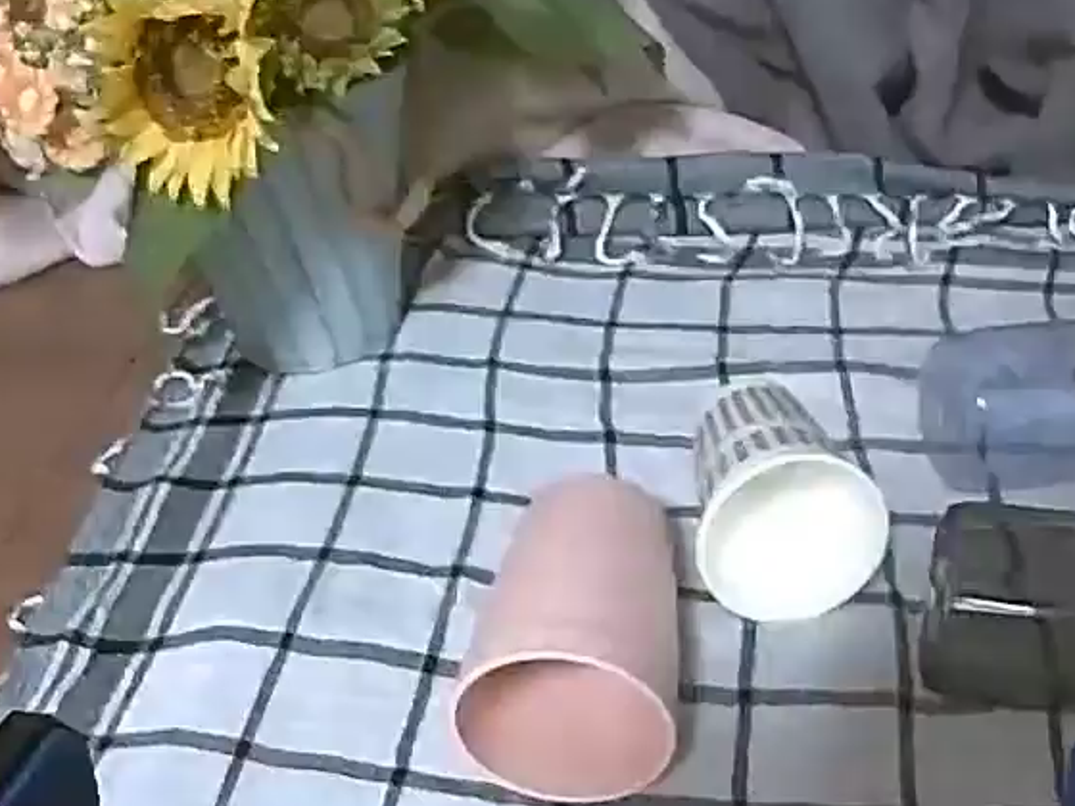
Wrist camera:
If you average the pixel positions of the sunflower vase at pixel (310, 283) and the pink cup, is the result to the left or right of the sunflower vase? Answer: right
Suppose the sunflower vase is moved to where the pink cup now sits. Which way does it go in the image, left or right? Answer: right
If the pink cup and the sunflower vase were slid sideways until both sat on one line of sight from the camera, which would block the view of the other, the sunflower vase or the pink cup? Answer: the pink cup
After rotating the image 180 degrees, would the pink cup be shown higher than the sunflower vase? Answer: yes
